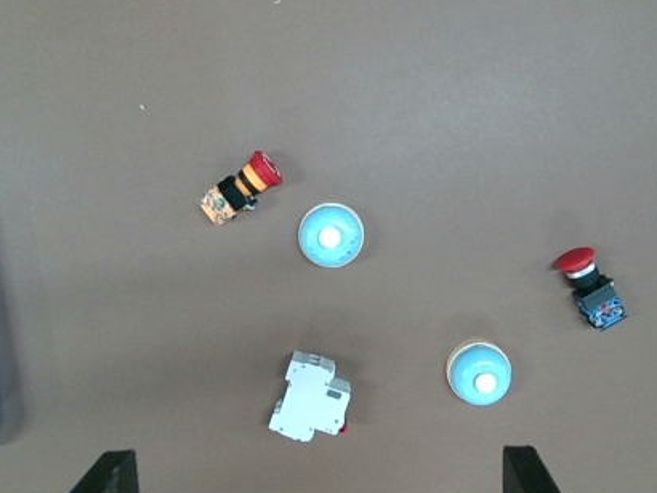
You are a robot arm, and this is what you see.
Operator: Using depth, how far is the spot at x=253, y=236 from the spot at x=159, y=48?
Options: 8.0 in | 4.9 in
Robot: 8.0 in
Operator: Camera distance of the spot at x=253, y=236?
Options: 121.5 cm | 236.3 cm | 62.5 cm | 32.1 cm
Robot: 62.5 cm
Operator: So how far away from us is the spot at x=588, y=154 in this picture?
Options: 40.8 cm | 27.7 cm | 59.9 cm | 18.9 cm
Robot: 59.9 cm
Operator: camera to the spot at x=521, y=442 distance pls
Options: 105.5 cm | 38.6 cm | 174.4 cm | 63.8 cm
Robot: 63.8 cm
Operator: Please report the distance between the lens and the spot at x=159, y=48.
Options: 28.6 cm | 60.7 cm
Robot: 60.7 cm
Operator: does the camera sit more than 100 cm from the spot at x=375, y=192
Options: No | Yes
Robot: No
